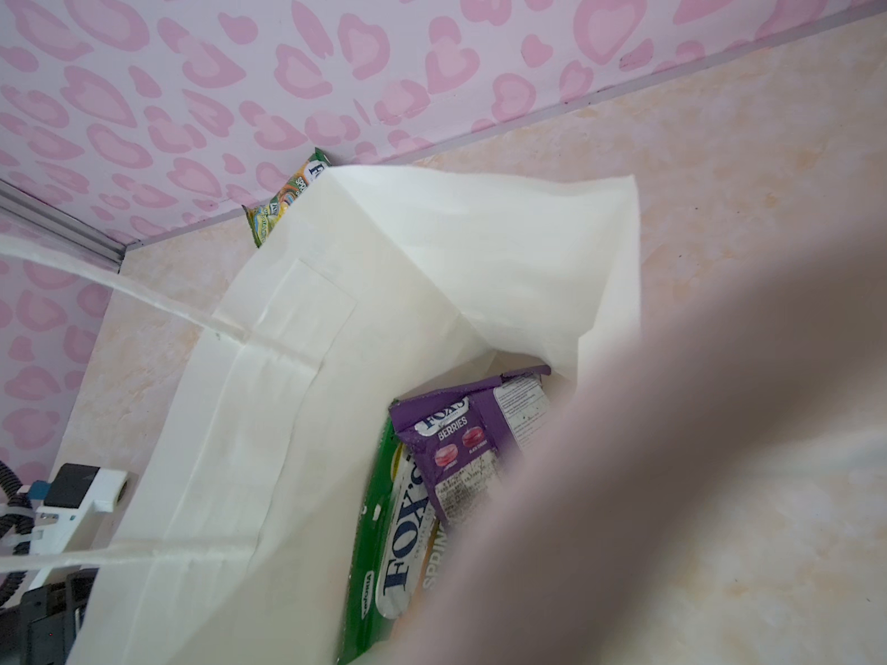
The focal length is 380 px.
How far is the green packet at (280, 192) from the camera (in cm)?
52.1
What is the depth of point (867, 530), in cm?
25.3
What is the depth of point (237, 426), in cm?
15.2
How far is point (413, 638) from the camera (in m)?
0.221
